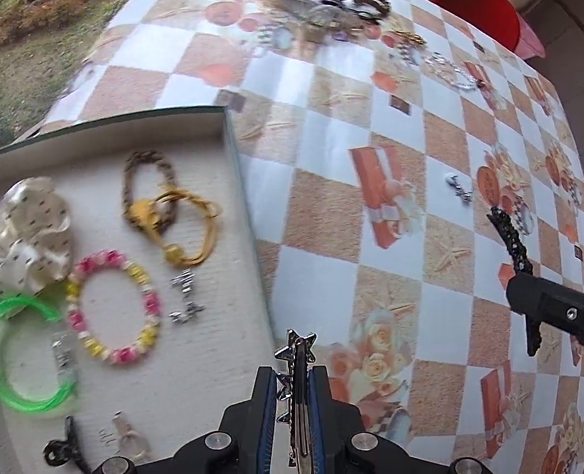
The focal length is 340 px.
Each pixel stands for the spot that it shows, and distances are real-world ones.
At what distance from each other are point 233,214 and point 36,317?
0.16 meters

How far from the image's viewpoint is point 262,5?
323 mm

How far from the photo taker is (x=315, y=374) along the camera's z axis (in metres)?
0.11

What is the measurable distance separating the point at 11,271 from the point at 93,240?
0.209ft

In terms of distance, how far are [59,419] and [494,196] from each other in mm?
460

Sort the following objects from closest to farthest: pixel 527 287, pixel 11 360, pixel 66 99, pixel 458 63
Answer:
1. pixel 527 287
2. pixel 11 360
3. pixel 66 99
4. pixel 458 63

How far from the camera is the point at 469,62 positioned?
0.42 metres

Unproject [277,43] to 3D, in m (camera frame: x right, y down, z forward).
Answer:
(-0.015, -0.204, 0.309)

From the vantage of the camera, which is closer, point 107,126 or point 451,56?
point 107,126

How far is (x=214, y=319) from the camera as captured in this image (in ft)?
0.70

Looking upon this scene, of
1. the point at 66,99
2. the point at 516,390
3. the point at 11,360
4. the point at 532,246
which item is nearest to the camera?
the point at 11,360

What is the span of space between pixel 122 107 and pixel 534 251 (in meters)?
0.46

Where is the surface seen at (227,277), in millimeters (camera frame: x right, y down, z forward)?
(-44, 27, 223)

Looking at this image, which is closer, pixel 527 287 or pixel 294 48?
pixel 527 287

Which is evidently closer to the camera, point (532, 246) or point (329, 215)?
point (329, 215)

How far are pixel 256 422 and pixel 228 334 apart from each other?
0.448 feet

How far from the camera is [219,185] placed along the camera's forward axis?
0.24 meters

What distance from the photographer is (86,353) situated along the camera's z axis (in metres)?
0.18

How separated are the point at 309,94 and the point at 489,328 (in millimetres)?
285

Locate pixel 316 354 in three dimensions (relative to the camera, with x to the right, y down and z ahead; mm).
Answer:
(18, 84, 229)

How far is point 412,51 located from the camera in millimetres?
373

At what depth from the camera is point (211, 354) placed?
0.672 feet

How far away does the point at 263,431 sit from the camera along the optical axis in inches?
3.05
